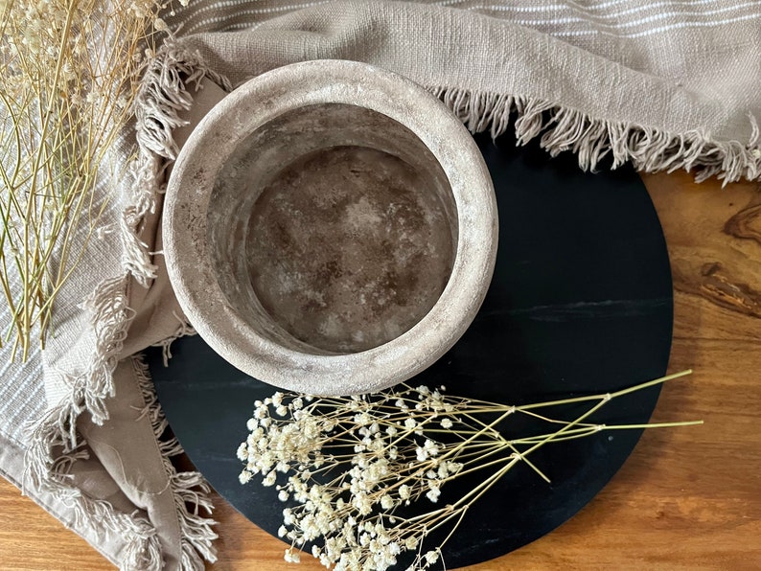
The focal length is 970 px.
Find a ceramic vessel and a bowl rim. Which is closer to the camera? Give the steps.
Ceramic vessel: at (330, 227), depth: about 61.3 cm
Bowl rim: at (254, 117), depth: about 54.0 cm
Depths: 54.0 < 61.3
Closer: bowl rim
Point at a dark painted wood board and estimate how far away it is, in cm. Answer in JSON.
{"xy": [509, 352], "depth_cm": 62.8}
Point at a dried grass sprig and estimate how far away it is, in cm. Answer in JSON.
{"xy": [395, 463], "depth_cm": 61.3}
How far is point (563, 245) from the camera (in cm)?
63.1
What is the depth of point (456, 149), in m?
0.524
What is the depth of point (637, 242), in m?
0.629
